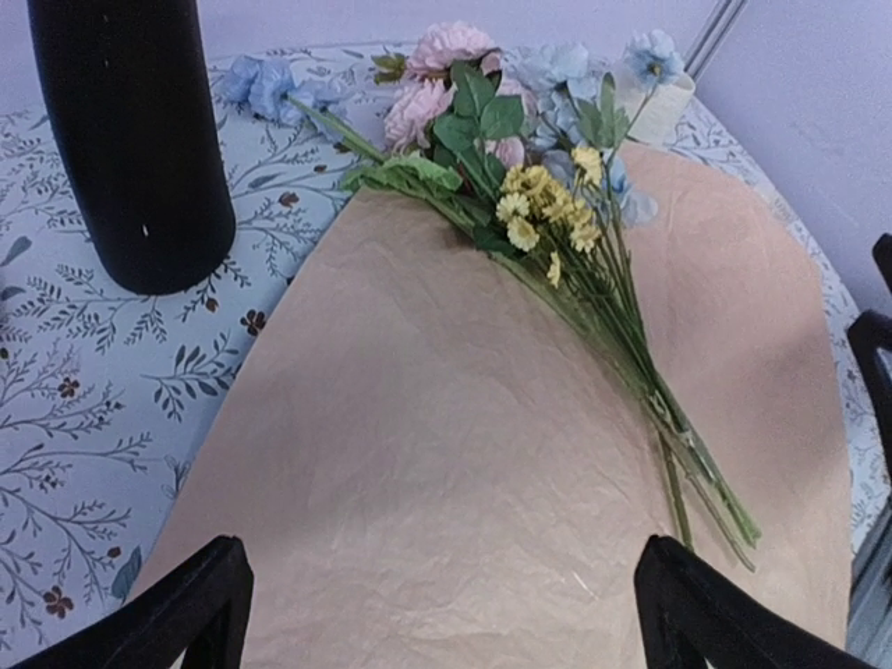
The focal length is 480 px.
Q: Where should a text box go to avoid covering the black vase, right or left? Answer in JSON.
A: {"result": "right"}
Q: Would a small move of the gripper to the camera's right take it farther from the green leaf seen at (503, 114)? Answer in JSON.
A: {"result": "no"}
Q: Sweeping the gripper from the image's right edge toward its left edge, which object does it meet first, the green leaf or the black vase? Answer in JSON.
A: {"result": "the green leaf"}
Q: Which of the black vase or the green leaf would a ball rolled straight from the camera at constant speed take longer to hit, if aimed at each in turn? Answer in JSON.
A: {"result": "the green leaf"}
